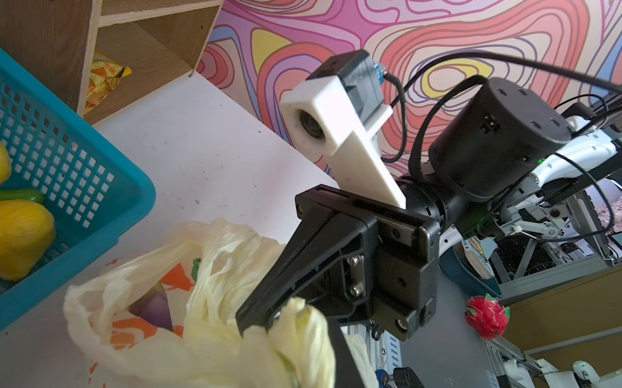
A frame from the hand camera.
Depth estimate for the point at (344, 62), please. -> About 0.125m.
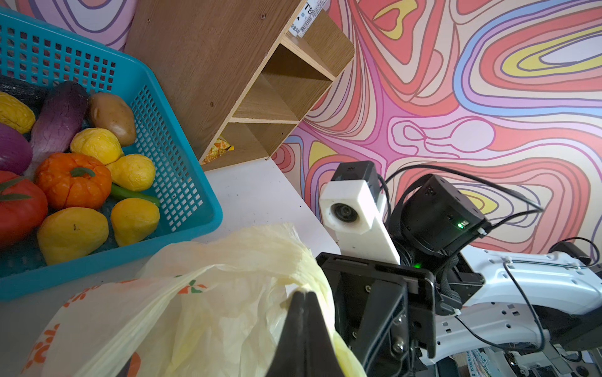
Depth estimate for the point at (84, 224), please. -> About 0.241m.
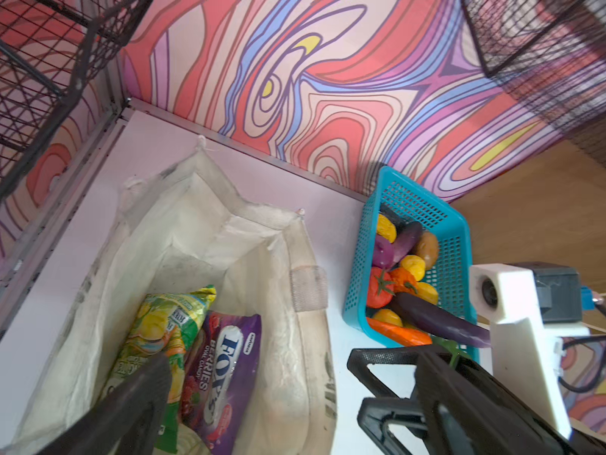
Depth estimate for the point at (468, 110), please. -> About 0.481m.
